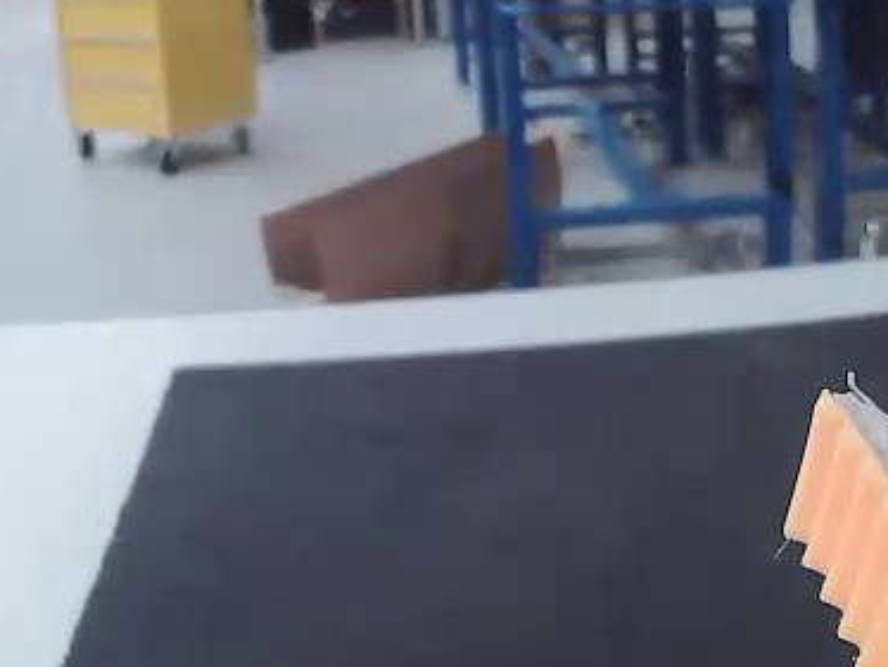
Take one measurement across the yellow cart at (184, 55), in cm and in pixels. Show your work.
True size ≈ 79.4 cm
Opposite edges: (61, 67), (255, 49)
Size in pixels = sqrt((255 - 61)^2 + (67 - 49)^2) = 195 px
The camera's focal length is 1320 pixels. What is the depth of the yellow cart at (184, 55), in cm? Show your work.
Depth = focal length * true size / size in pixels = 1320 * 79.4 / 195 = 537.5 cm
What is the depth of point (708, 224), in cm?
365.8
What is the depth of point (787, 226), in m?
3.176
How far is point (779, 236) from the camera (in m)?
3.191
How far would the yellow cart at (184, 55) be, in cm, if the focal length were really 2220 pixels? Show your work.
Depth = focal length * true size / size in pixels = 2220 * 79.4 / 195 = 903.9 cm
